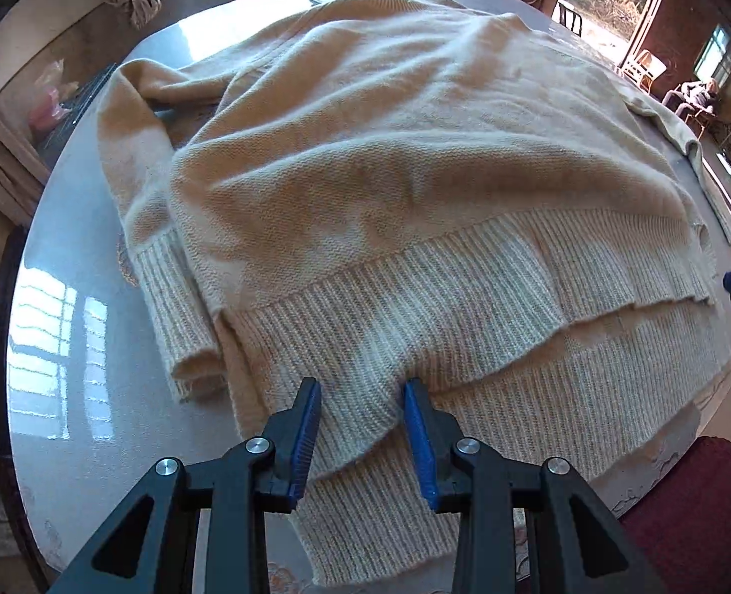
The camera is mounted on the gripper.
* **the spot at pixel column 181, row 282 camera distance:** 13.0 cm
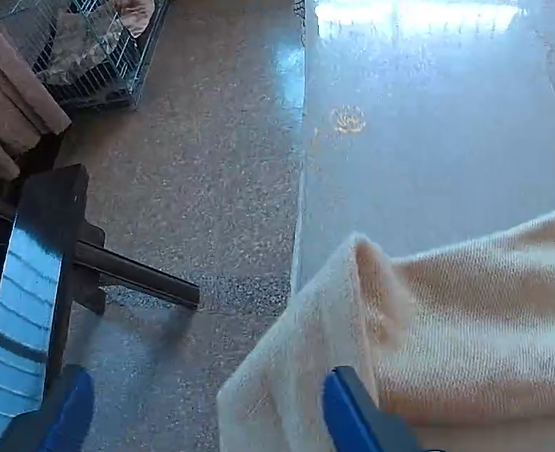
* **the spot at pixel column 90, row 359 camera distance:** 110.1 cm
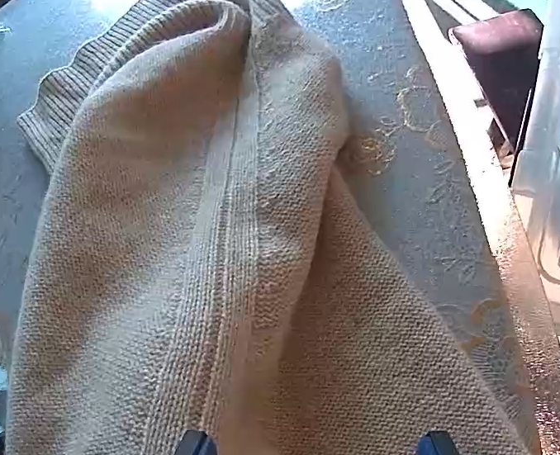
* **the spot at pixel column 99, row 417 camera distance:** 15.8 cm
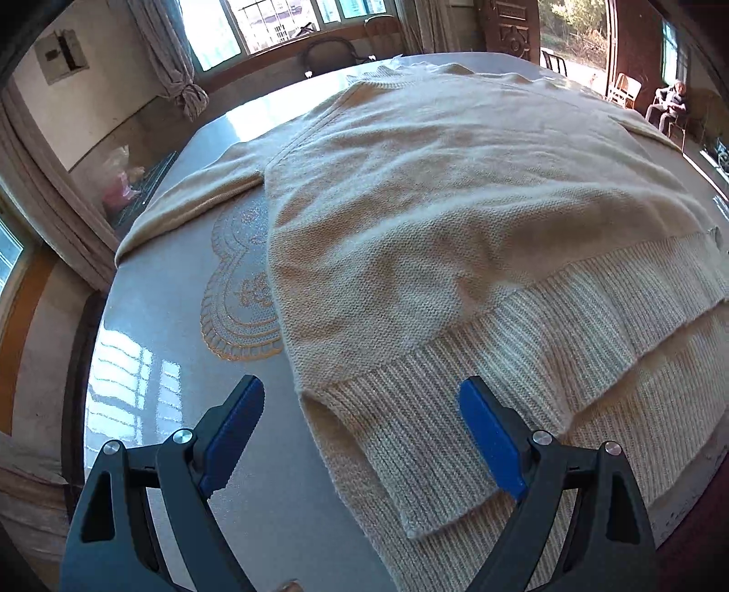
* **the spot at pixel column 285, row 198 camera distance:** 20.0 cm
